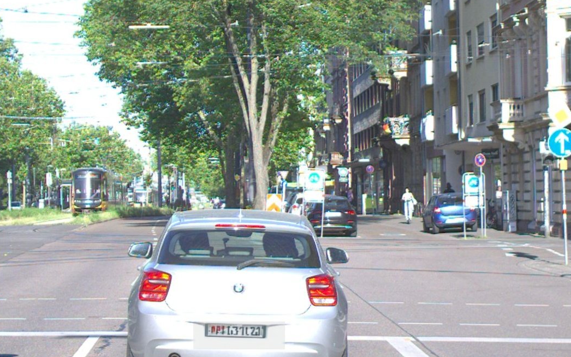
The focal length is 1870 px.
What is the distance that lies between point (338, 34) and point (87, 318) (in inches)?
2030

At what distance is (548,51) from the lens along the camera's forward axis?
66.5 m

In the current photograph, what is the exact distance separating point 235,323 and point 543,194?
5390 centimetres

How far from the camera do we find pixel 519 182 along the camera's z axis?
238ft

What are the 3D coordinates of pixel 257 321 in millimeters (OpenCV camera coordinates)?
(-212, 1086, 14258)

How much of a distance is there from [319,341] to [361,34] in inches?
2373

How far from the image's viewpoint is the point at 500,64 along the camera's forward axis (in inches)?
3057

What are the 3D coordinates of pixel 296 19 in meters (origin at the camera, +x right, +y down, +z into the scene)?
(0.43, -6.48, 76.85)

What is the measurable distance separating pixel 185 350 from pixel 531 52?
56511mm

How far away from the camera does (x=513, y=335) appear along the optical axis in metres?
21.0

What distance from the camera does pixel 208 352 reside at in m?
14.3

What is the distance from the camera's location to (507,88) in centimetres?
7617

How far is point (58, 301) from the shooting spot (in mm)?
25803

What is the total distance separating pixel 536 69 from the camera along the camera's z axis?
69.3 m

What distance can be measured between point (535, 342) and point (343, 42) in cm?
5458

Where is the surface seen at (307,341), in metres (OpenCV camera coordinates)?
(0.17, 1.24, 14.34)

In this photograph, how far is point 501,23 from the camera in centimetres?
7701
